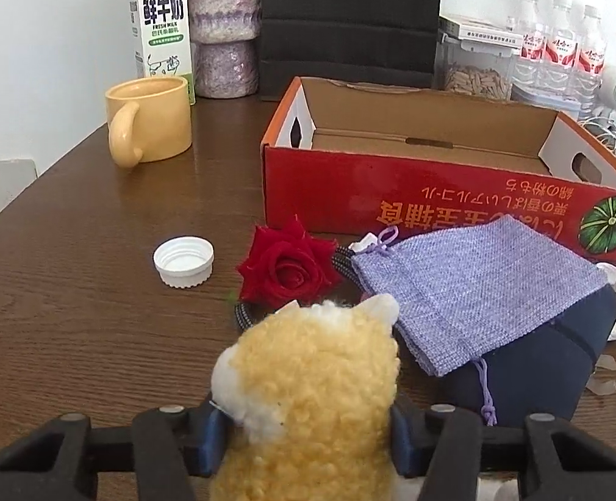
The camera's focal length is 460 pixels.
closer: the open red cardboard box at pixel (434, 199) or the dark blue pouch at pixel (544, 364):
The dark blue pouch.
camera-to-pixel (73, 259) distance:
32 centimetres.
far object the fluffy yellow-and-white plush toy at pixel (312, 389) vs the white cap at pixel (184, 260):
The white cap.
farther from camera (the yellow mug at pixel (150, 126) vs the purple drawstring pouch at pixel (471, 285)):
The yellow mug.
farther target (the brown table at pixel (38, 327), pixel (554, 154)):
Pixel (554, 154).
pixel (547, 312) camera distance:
22 centimetres.
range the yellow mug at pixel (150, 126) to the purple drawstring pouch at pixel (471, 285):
36 centimetres.
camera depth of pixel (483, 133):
52 centimetres.
